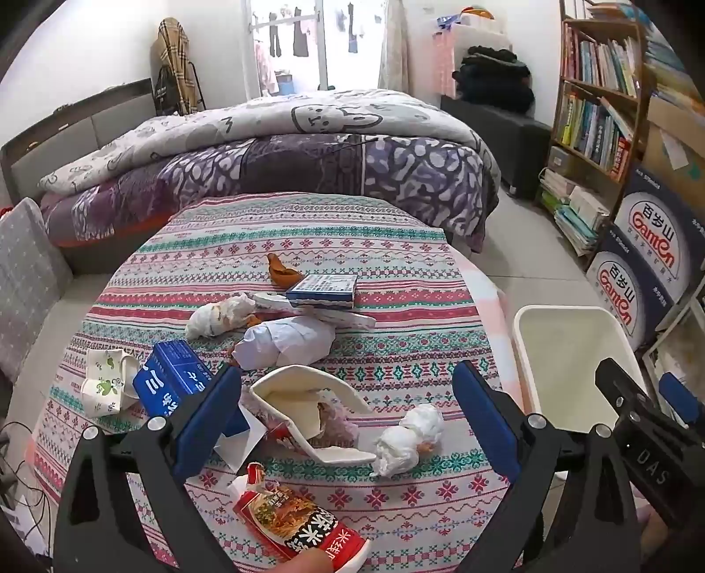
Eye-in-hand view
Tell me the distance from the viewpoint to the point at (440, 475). Somewhere near 17.5 centimeters.
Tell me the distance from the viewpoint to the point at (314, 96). Somewhere near 108.2 centimeters.
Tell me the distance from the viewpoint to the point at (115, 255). Somewhere near 70.9 centimeters.
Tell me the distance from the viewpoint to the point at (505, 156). Somewhere near 104.8 centimeters.
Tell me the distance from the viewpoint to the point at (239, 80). Somewhere near 183.9 centimeters.
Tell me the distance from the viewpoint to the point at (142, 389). Somewhere near 20.0 centimeters.
